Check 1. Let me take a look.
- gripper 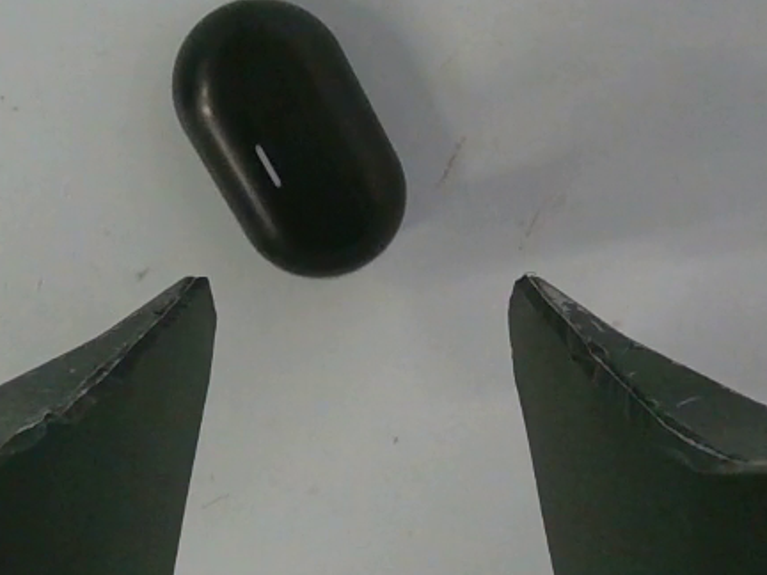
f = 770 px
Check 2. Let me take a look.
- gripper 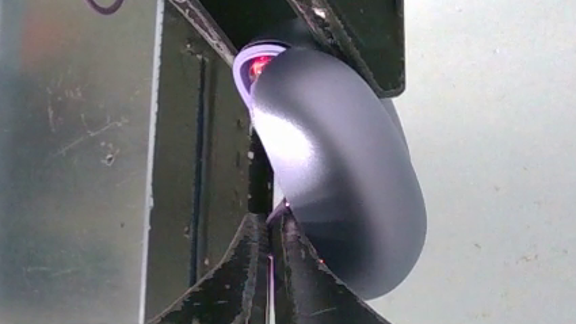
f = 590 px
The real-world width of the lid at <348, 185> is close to 29 mm.
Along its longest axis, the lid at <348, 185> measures 57 mm.
